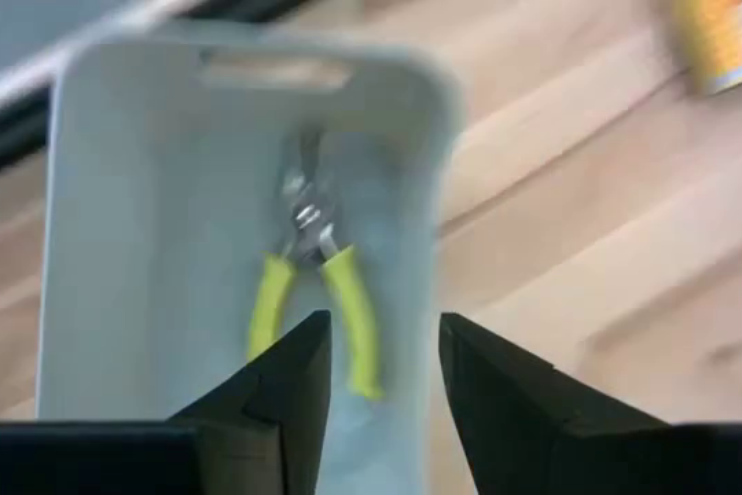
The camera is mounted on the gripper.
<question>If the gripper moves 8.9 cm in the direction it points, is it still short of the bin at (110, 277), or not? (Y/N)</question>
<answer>N</answer>
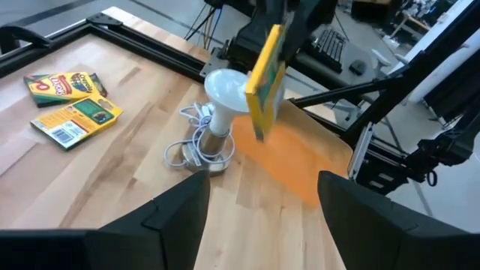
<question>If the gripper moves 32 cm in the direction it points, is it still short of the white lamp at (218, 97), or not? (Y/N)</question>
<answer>N</answer>
